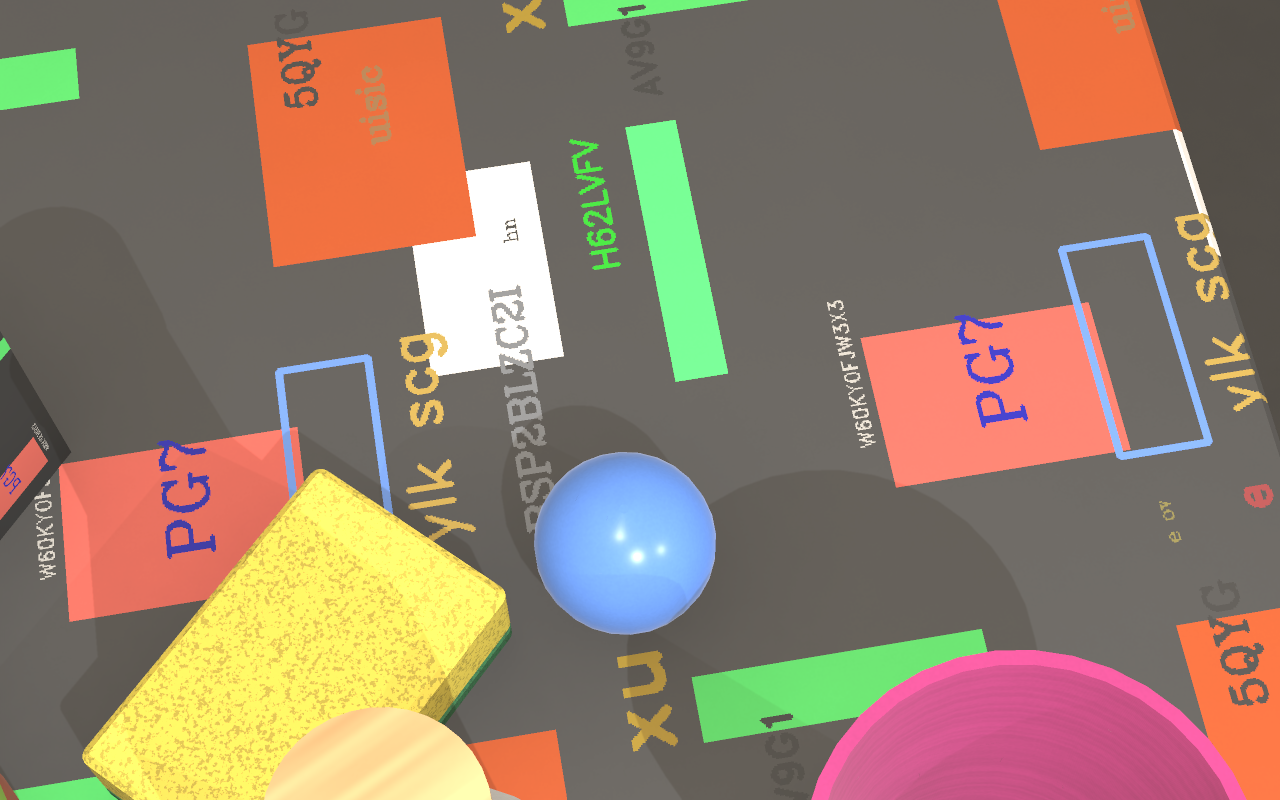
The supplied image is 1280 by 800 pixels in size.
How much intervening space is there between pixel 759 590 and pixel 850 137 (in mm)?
131

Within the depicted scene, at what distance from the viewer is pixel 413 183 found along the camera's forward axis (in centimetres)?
59.8

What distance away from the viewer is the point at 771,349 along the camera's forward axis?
0.577 meters

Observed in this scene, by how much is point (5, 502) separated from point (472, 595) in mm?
120

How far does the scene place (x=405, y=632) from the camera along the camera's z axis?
1.690ft

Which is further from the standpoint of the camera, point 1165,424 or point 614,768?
point 1165,424

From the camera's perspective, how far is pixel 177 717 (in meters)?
0.507

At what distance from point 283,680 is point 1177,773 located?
7.80 inches

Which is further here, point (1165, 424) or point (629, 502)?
point (1165, 424)

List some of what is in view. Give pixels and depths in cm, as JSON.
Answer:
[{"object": "sponge", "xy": [302, 650], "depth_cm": 51.4}]

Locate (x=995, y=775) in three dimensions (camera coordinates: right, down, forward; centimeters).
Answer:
(7.6, 8.0, 48.3)

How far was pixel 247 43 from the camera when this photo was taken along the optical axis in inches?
24.27

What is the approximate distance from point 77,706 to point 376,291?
12.9cm

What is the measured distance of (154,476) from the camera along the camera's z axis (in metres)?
0.563

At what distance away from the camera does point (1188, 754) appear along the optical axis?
0.435 metres

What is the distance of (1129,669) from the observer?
54.1cm

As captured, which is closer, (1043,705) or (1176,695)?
(1043,705)

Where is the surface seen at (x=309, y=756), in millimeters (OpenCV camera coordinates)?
(-43, 47, 296)
